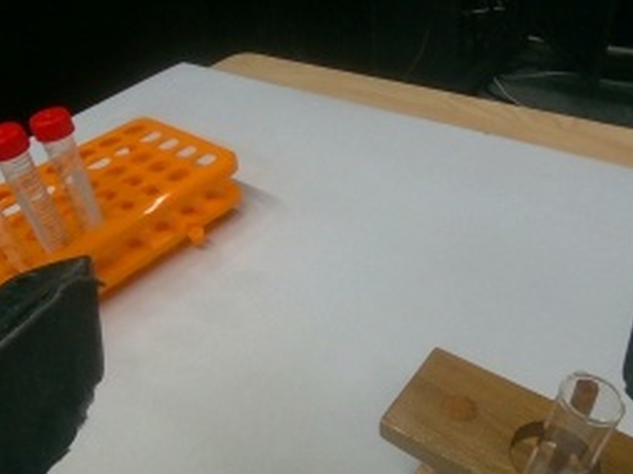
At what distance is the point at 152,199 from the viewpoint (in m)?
0.342

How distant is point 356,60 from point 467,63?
416 millimetres

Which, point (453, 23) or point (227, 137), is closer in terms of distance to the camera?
point (227, 137)

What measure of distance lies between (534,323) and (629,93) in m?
1.792

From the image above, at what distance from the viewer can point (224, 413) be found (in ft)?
0.881

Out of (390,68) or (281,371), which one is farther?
(390,68)

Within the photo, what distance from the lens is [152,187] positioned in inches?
14.06

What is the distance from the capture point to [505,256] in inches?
13.15

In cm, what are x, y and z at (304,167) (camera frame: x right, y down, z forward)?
(-1.0, -5.7, 44.4)

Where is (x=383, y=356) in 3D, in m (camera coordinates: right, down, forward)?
(0.035, 0.063, 0.286)

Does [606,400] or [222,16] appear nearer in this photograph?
[606,400]

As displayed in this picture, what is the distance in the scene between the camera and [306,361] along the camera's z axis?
288 millimetres

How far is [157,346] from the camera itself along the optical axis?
0.308 m

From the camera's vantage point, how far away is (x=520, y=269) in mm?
325

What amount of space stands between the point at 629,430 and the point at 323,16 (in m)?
1.551

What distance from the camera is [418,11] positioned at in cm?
150.6

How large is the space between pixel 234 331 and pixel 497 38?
1.895 meters

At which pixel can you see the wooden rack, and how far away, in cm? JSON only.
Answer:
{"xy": [490, 447], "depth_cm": 15.0}
